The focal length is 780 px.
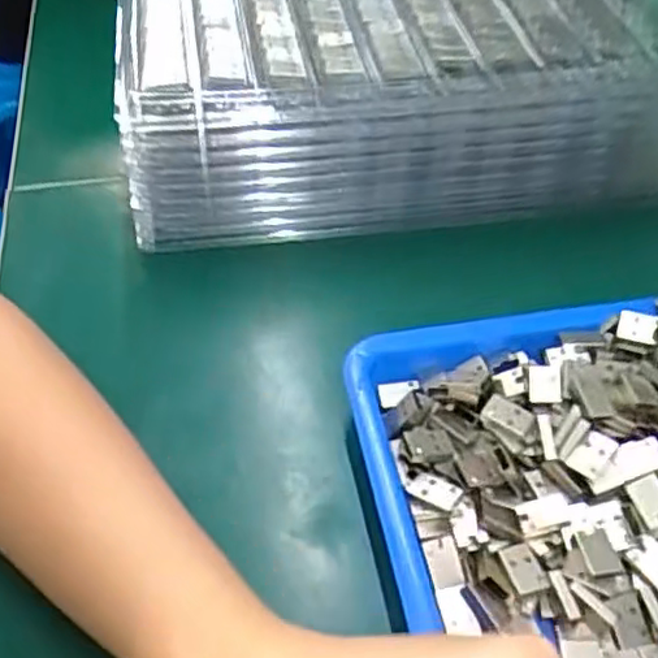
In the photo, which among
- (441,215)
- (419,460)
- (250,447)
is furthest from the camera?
(441,215)

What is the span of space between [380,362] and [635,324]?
0.108m

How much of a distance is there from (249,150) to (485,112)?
0.117 m

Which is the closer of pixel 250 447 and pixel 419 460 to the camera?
pixel 419 460

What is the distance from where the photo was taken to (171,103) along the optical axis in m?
0.357

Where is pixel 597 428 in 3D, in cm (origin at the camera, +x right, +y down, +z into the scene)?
(10.1, 3.8, 29.1)

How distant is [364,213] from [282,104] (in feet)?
0.252

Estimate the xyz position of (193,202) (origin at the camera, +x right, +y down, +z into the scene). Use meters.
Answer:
(-0.069, -0.064, 0.395)

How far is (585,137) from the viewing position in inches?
15.68

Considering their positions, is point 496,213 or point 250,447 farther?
point 496,213

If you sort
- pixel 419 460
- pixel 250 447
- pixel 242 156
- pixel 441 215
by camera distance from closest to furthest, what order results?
pixel 419 460, pixel 250 447, pixel 242 156, pixel 441 215

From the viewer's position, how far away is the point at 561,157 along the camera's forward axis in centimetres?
40.6

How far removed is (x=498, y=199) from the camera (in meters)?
0.418

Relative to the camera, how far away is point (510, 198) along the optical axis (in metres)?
0.417

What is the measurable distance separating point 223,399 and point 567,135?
0.716 ft

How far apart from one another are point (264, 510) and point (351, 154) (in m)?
0.180

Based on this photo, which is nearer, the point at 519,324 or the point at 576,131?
the point at 519,324

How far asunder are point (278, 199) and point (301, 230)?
0.023m

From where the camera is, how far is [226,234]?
406mm

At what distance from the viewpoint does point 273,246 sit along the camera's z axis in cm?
41.0

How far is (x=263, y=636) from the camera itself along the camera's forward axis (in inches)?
7.82

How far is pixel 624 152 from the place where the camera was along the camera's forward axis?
0.407 meters

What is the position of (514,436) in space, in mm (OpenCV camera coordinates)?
(71, 41, 294)
